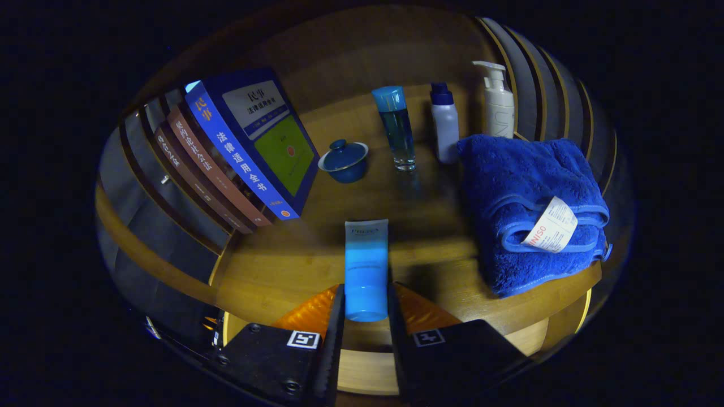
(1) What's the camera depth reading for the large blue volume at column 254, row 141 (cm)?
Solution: The depth is 17.8 centimeters.
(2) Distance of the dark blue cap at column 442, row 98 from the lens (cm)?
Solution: The camera is 16.7 centimeters from the dark blue cap at column 442, row 98.
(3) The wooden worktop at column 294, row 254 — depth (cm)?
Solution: Depth: 21.1 centimeters.
